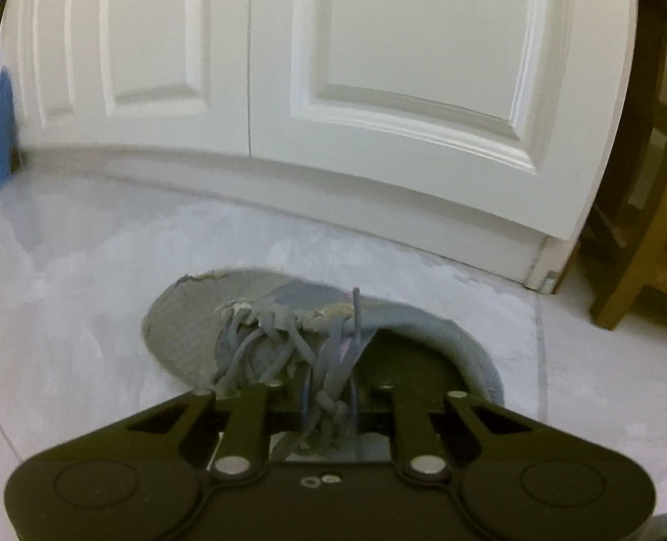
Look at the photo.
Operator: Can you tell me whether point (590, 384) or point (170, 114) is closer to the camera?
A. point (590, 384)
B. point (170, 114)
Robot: A
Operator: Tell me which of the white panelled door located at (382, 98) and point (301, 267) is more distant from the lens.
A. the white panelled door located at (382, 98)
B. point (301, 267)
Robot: B
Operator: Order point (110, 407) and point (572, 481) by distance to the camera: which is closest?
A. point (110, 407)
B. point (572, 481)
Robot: B
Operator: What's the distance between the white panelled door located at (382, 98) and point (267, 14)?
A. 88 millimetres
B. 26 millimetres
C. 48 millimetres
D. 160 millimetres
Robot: D
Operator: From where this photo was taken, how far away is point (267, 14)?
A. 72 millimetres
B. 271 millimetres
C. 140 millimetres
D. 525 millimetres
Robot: B
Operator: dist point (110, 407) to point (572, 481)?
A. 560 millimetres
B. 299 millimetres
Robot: B
